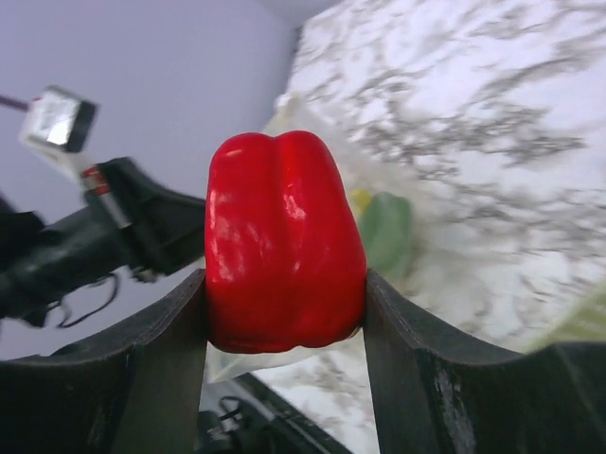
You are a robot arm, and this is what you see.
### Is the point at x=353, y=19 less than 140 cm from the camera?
yep

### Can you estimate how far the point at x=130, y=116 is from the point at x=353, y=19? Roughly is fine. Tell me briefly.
Around 43 cm, point to point.

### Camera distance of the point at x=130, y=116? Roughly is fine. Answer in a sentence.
It's roughly 65 cm from the lens.

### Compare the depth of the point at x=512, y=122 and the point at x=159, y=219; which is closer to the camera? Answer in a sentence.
That would be the point at x=159, y=219.

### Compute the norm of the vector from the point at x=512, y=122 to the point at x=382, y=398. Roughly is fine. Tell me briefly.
roughly 39 cm

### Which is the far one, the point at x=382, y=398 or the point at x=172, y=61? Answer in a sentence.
The point at x=172, y=61 is the more distant one.

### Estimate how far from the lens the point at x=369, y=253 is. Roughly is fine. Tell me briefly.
Around 37 cm.

